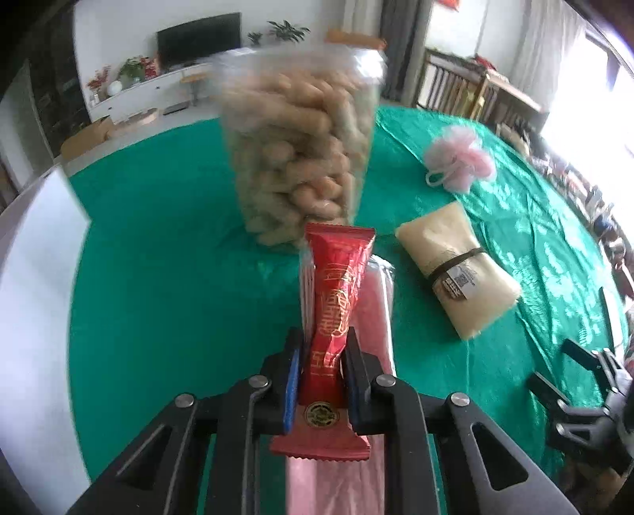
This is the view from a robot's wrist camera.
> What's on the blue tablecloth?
The tablecloth is green, not blue.
> depth from camera for the folded cream cloth at (x=457, y=269)
Reply in plain English.
It's 17.3 cm away.
> Say which is nearer to the lens: the point at (x=231, y=77) or the point at (x=340, y=155). Reply in plain English.
The point at (x=231, y=77), by the look of it.
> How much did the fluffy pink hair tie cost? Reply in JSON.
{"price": null, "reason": "can't tell from the photo"}
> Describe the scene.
A black gripper holds a shiny wrapped packet over a table with a green patterned cloth. On the table are a clear container of peanuts in their shells, a banded cream bundle and a fluffy pink item. Behind it is a bright living room with a TV and plants.
